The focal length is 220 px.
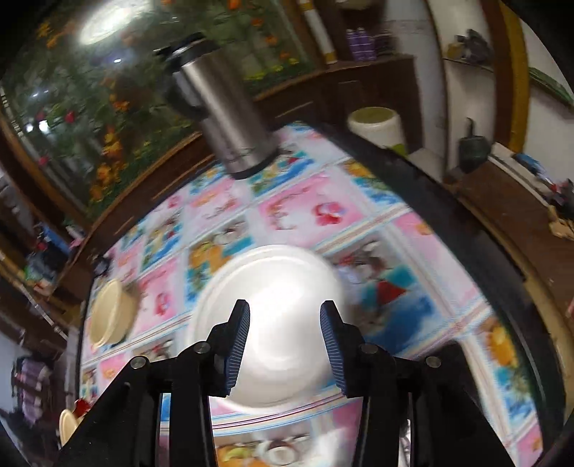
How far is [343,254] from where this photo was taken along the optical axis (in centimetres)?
23.8

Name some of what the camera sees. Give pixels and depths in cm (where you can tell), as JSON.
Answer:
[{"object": "white bowl", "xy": [276, 284], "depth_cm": 22.1}, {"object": "thermos jug", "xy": [230, 119], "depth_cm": 33.0}, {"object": "beige bowl", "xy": [111, 314]}]

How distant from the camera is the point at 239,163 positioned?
39.7cm

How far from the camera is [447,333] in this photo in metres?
0.144

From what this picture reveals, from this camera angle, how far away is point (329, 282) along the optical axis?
17.6cm

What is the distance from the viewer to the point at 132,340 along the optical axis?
0.960ft

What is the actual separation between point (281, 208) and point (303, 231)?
63mm

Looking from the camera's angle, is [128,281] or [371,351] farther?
[128,281]

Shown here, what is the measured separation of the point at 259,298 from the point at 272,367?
0.242 feet

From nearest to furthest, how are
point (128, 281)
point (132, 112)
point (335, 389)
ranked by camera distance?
point (335, 389) < point (128, 281) < point (132, 112)

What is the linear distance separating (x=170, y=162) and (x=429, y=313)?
4.162 ft

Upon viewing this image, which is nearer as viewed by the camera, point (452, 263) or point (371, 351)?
point (371, 351)

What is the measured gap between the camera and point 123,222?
115.0cm

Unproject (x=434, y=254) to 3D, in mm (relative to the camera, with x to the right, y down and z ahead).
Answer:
(157, 7, 190)

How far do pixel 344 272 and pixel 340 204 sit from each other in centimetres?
10.0

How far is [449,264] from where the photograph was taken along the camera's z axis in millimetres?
177

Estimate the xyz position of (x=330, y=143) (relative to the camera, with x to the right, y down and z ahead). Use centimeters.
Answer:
(9.0, -19.7, 37.9)

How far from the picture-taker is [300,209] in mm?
306
